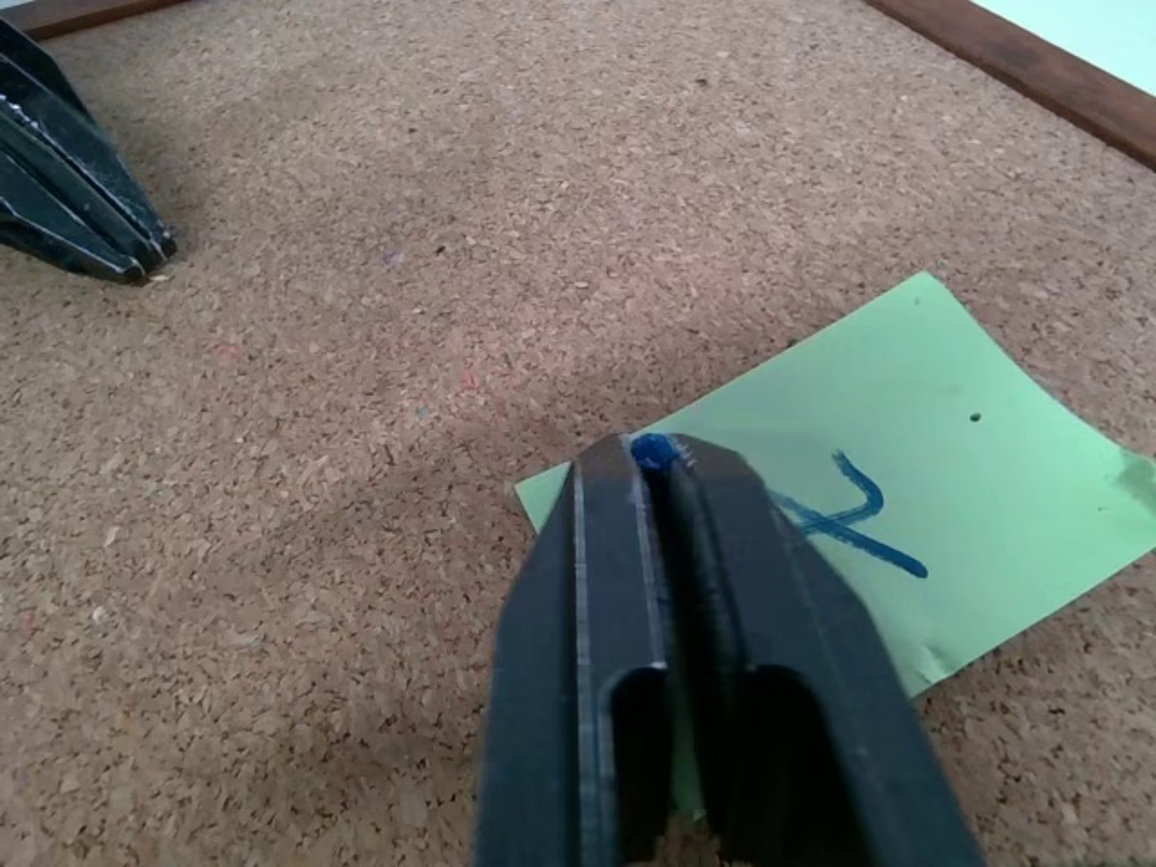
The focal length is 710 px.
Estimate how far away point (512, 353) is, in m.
0.12
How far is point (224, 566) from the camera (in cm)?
10.2
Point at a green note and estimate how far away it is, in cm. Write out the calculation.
Position in the image: (913, 479)
Opposite edges: (795, 347), (1063, 606)
Apparent size = √((1063 - 795)² + (606 - 347)²) = 373 px
True size ≈ 5.3 cm
Distance = focal length × true size / apparent size = 710 × 5.3 / 373 = 10.1 cm
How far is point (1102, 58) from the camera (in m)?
0.17
